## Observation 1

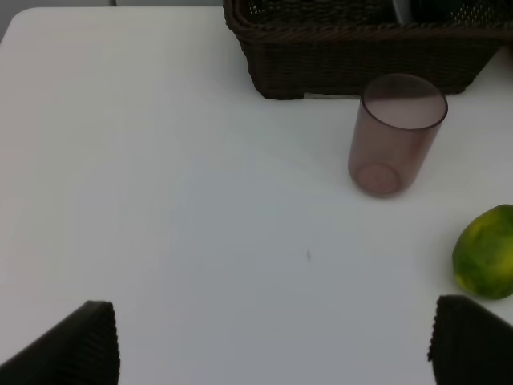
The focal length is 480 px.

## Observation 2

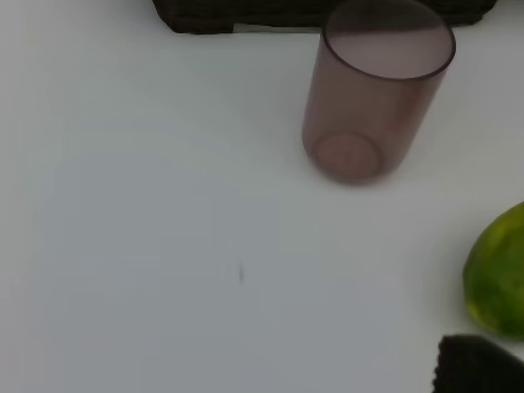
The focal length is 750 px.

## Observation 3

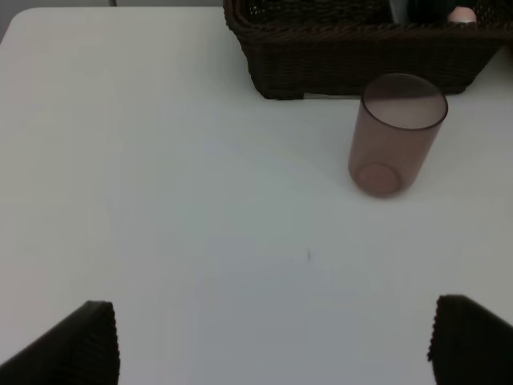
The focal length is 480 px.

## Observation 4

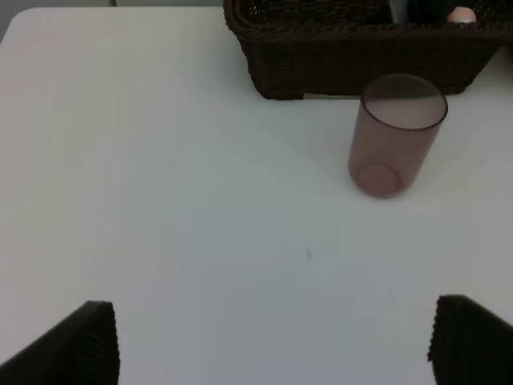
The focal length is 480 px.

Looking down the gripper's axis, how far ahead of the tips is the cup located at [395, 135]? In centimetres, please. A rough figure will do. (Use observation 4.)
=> Approximately 26cm.
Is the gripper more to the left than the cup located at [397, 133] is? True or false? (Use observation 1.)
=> true
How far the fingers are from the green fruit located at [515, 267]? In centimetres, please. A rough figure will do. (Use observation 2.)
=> 27cm, roughly.
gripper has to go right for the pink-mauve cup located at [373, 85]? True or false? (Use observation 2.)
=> true
